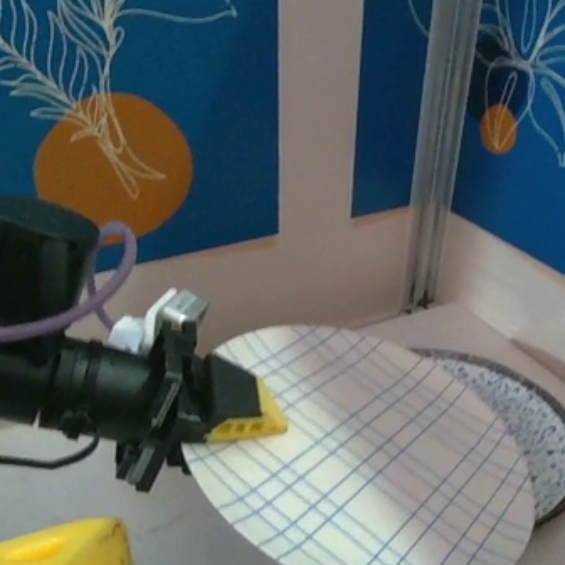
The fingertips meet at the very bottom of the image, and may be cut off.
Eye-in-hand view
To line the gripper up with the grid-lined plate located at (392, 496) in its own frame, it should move 2.8 centimetres right and 22.8 centimetres down.
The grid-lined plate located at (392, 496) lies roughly 35.0 centimetres from the fingertips.
